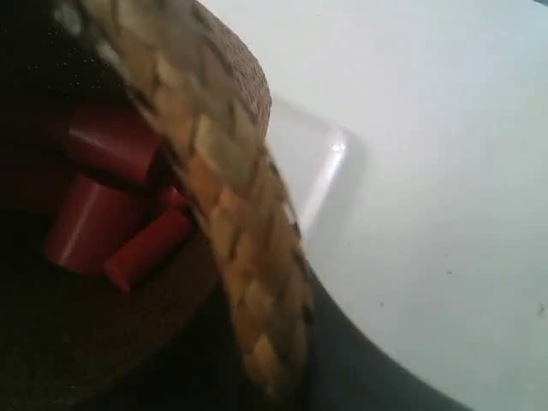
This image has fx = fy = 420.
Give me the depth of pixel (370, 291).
16.4 inches
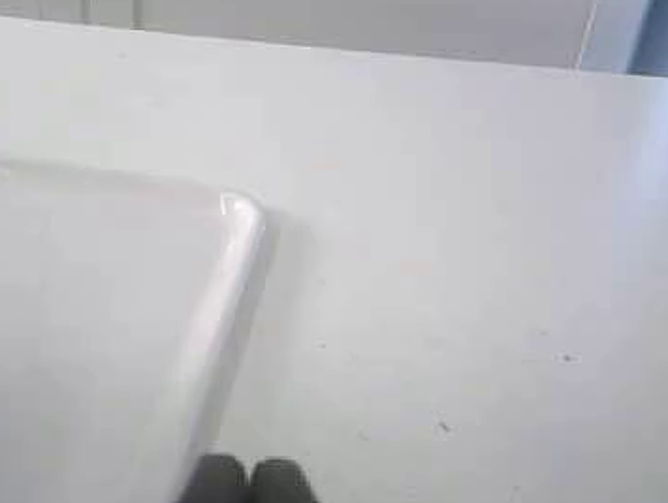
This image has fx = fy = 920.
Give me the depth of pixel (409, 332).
16.7 inches
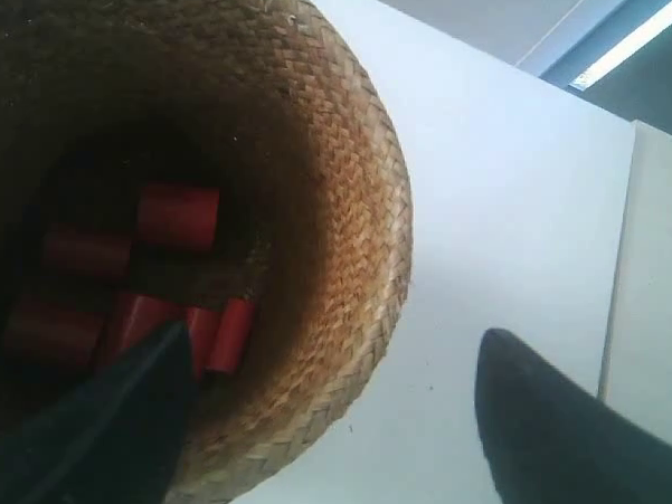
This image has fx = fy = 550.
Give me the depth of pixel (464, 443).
18.5 inches
